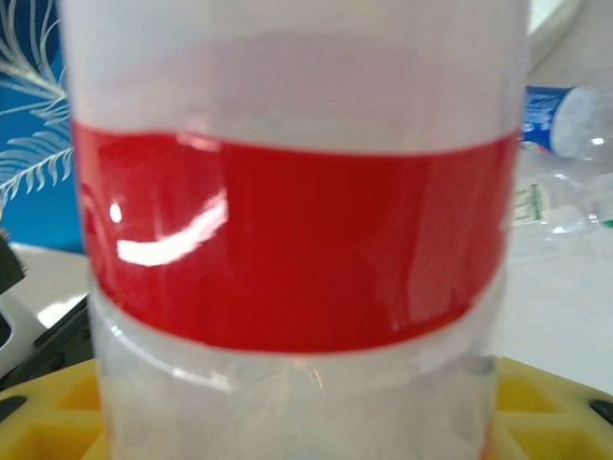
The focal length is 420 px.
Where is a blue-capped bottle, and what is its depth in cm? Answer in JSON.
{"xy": [586, 123], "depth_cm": 31.9}
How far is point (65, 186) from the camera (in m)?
0.647
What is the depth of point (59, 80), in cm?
62.4
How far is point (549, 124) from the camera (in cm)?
33.1
